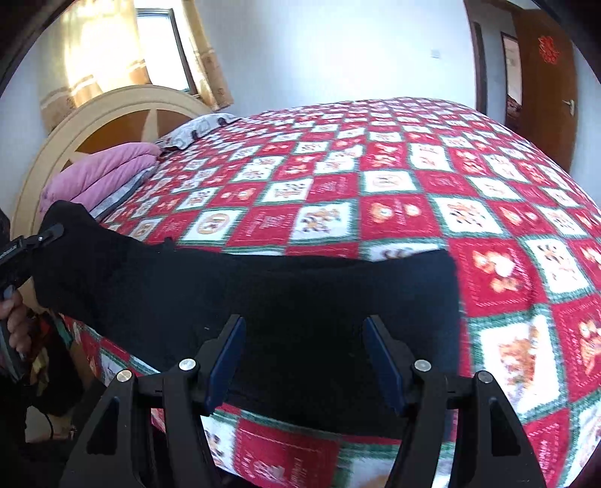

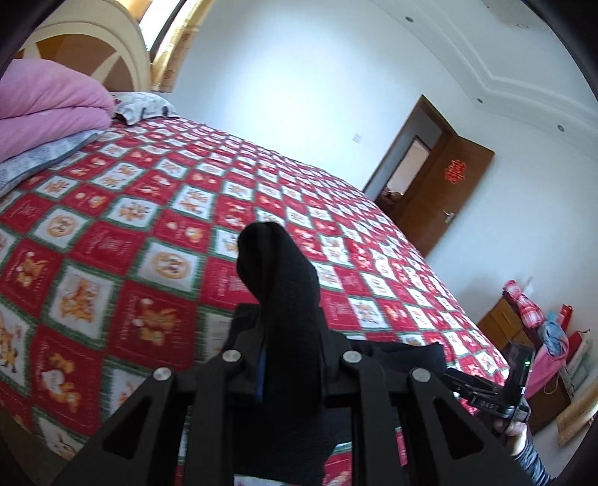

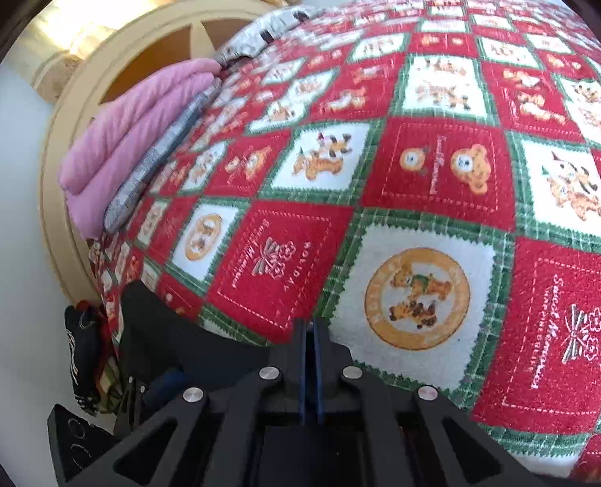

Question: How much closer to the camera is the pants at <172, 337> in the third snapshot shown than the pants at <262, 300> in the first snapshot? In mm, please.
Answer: 44

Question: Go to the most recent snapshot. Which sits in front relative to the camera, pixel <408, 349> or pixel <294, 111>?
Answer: pixel <408, 349>

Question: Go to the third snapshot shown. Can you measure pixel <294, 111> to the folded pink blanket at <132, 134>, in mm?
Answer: 444

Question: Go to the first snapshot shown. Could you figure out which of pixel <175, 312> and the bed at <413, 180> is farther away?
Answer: bed at <413, 180>

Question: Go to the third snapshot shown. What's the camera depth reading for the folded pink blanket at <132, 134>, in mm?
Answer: 439

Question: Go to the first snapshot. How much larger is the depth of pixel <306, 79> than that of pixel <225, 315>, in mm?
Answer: 1560

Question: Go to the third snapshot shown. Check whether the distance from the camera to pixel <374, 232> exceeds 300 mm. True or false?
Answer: false

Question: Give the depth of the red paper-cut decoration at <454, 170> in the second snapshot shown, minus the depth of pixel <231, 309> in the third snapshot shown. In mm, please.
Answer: 2119

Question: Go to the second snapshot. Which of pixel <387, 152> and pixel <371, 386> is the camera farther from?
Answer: pixel <387, 152>

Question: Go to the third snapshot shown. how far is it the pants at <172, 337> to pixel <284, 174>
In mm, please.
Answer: 162

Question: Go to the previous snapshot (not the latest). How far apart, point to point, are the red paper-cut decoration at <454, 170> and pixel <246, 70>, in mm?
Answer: 2724

